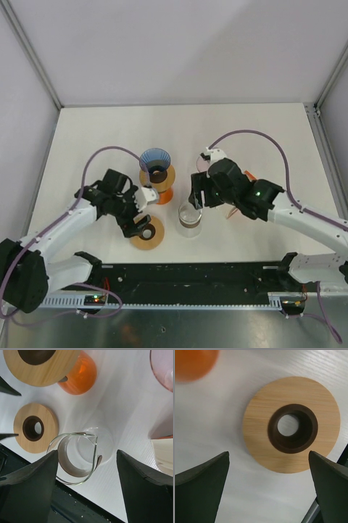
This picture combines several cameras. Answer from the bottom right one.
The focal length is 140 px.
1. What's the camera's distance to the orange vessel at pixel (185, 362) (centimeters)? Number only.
15.3
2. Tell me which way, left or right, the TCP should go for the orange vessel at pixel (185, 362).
left
